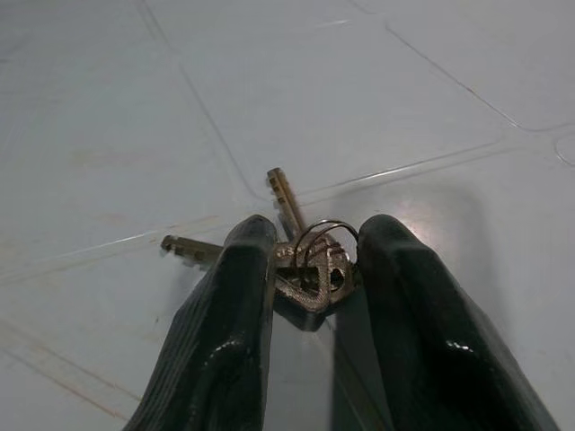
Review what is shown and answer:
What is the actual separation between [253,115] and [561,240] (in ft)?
0.389

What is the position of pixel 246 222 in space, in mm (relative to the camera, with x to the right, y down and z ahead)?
(-12, 3, 113)

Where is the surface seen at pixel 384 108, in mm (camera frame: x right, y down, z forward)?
(42, -45, 155)

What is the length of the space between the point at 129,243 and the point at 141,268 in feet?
0.036

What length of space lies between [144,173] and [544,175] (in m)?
0.146

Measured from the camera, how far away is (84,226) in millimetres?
123

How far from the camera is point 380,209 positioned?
0.119 meters

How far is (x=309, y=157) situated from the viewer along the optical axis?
13.7 cm

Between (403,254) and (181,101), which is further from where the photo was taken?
(181,101)

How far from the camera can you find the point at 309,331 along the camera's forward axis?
9.7 centimetres

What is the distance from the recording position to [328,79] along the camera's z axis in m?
0.168

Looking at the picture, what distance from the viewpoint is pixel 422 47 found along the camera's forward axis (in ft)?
0.598

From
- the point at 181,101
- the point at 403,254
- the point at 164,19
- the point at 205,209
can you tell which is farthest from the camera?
the point at 164,19

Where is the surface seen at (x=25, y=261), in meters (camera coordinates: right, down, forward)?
(-0.083, 0.015, 0.116)

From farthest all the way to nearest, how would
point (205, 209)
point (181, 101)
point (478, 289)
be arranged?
point (181, 101) > point (205, 209) > point (478, 289)

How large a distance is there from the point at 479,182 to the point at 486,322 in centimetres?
7.7

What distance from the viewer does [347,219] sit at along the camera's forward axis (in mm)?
115

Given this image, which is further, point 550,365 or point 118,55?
point 118,55

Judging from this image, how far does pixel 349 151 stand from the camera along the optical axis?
0.454 ft

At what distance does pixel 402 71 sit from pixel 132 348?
0.159m

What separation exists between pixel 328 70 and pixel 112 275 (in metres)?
0.129

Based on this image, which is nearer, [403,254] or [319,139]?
[403,254]

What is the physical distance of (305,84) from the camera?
0.544 feet
